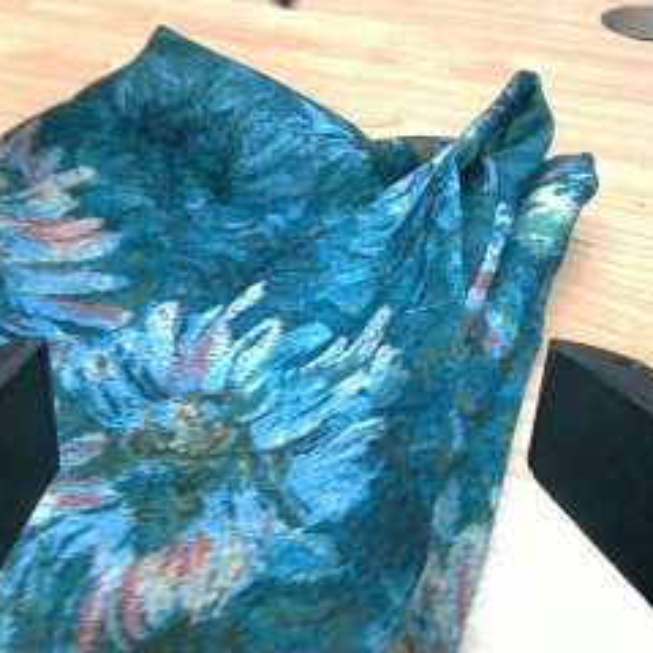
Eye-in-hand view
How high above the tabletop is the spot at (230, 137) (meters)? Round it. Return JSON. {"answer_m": 0.03}
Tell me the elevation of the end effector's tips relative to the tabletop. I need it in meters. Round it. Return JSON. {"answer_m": 0.05}
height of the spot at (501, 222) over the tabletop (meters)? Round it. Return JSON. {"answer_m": 0.03}
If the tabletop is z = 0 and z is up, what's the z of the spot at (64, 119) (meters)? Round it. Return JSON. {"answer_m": 0.04}
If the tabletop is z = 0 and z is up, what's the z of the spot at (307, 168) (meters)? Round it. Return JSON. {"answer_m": 0.03}
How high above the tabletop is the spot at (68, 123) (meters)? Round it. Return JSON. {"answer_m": 0.04}
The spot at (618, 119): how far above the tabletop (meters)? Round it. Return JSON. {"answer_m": 0.00}
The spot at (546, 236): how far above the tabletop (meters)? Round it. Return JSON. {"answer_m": 0.03}
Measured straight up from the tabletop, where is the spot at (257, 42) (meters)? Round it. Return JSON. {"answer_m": 0.00}
